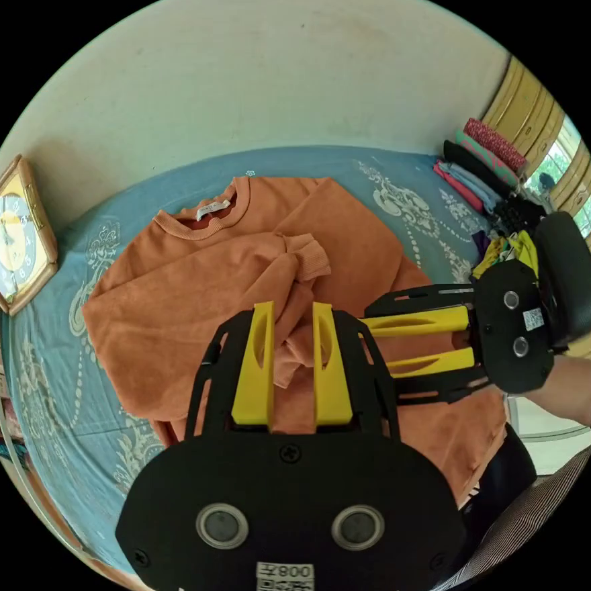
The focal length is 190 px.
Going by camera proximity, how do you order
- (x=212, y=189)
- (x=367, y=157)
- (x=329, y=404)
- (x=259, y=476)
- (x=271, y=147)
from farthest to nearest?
(x=367, y=157) > (x=271, y=147) > (x=212, y=189) > (x=329, y=404) > (x=259, y=476)

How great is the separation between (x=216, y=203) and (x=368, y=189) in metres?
0.429

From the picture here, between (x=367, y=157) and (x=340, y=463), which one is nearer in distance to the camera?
(x=340, y=463)

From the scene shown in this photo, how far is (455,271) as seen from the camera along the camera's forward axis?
0.434m

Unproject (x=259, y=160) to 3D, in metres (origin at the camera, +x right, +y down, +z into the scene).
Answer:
(-0.101, -0.398, 0.471)

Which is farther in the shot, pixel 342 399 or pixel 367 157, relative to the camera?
pixel 367 157

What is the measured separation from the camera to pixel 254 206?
13.81 inches

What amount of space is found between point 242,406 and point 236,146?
686mm

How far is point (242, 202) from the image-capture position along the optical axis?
13.69 inches

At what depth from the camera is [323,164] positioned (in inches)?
20.19

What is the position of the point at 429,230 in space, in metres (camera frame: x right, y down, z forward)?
(0.412, -0.208, 0.483)

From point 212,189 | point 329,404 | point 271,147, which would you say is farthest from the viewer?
point 271,147

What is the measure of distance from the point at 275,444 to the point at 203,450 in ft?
0.076

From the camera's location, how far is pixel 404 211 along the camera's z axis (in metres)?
0.492

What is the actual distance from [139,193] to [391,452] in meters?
0.654

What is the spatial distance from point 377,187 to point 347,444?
0.659 meters

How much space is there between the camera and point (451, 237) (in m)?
0.506

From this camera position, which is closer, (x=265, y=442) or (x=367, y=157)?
(x=265, y=442)

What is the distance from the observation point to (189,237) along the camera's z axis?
0.299 meters

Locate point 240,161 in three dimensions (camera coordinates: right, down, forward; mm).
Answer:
(-155, -389, 457)

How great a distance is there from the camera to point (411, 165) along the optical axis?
69.5 cm

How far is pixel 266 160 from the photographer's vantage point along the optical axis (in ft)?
1.550

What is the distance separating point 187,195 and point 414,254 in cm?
57.5
